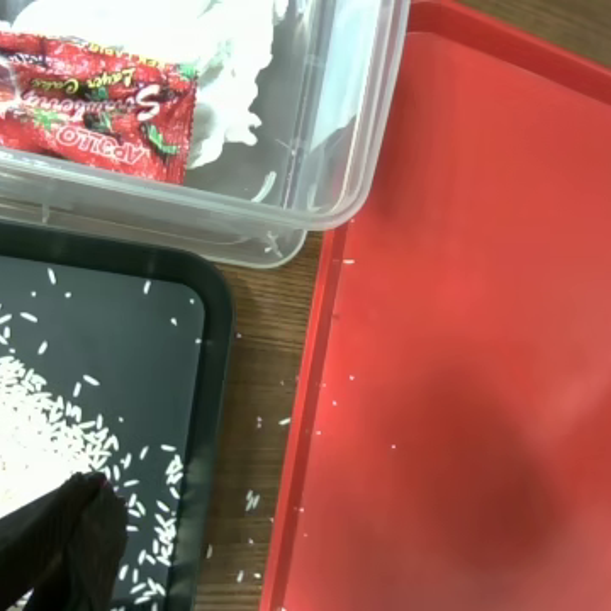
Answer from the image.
Your fingertips get to the red wrapper located at (78, 102) if you move the hand 4.9 inches to the left, 1.9 inches up and 6.4 inches forward.
The remaining forward travel before the fingers are even with the red tray located at (520, 348) is 8.5 inches.
The red tray located at (520, 348) is positioned to the gripper's right.
